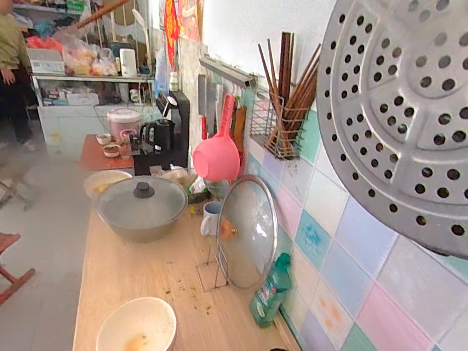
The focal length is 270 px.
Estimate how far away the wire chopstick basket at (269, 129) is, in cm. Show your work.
Edges: (257, 87), (298, 157)
True size ≈ 18.2 cm
Apparent size = √((298 − 257)² + (157 − 87)²) = 81 px
Distance from the camera = focal length × true size / apparent size = 270 × 18.2 / 81 = 60.7 cm
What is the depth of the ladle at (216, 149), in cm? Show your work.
Edges: (225, 96), (233, 180)
True size ≈ 25.6 cm
Apparent size = √((233 − 225)² + (180 − 96)²) = 84 px
Distance from the camera = focal length × true size / apparent size = 270 × 25.6 / 84 = 82.3 cm
